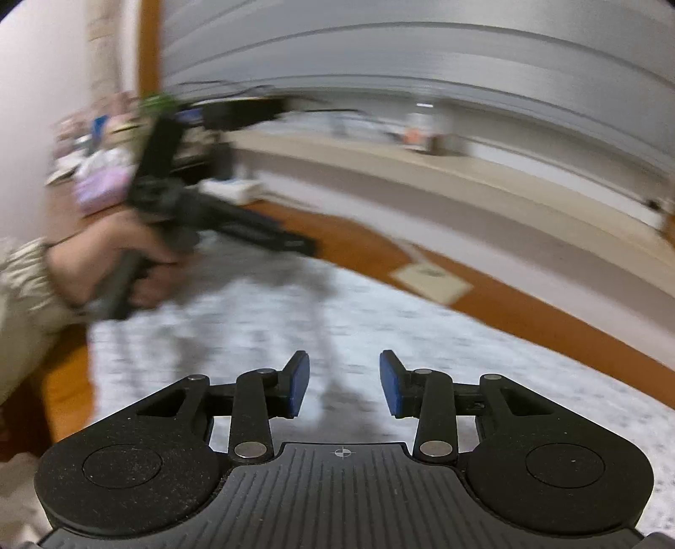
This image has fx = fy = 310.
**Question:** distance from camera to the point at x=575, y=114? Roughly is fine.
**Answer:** 25 cm

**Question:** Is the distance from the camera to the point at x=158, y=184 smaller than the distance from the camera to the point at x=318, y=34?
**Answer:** yes

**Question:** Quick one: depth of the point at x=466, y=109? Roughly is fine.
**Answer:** 36 cm

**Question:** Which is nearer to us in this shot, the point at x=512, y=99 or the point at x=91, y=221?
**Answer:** the point at x=512, y=99

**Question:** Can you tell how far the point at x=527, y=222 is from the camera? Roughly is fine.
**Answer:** 26 cm

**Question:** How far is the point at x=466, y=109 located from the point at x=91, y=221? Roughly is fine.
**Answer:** 67 cm

